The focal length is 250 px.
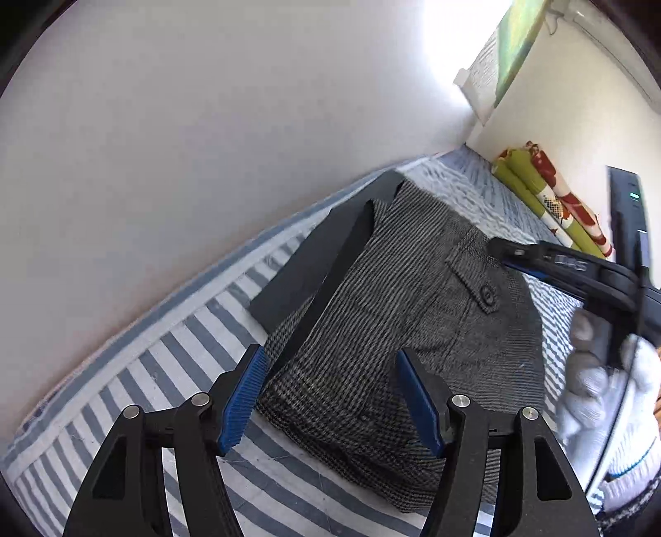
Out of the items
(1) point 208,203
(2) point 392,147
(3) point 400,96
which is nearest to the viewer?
(1) point 208,203

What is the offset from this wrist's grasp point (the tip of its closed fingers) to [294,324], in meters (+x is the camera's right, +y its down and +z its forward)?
(-0.019, -0.012, 0.003)

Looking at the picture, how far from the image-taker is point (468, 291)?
0.583ft

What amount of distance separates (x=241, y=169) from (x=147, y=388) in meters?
0.153

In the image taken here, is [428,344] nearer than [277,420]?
No

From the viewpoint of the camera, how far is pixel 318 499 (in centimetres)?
9.4

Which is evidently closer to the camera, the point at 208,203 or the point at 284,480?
the point at 284,480

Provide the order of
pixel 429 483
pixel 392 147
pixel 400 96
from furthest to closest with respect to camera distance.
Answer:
1. pixel 392 147
2. pixel 400 96
3. pixel 429 483

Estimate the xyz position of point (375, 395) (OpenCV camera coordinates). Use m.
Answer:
(0.022, 0.056, 0.115)

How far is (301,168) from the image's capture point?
21.5 centimetres

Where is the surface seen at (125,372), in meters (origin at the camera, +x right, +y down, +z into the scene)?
(-0.123, 0.055, 0.108)

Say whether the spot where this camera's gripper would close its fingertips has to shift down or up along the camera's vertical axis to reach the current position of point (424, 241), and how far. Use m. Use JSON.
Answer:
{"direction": "up", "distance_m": 0.065}

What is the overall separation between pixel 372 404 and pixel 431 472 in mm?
48

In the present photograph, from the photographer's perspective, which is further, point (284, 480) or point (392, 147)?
point (392, 147)

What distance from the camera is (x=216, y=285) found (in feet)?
0.553

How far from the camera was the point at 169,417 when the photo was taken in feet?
0.204

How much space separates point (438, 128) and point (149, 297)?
0.647 metres

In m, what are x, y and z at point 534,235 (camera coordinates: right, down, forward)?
(0.617, -0.140, 0.581)

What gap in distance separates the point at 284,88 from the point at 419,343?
183 mm

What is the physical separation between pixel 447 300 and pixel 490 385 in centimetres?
6.9

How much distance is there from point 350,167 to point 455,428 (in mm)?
297

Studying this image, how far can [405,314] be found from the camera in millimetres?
146

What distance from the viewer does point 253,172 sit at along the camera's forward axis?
16.7 cm

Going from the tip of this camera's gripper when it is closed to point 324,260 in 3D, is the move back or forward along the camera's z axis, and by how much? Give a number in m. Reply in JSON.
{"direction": "forward", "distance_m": 0.044}

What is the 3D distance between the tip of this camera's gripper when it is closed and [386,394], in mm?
38

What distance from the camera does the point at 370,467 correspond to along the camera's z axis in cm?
10.0

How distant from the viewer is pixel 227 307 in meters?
0.160
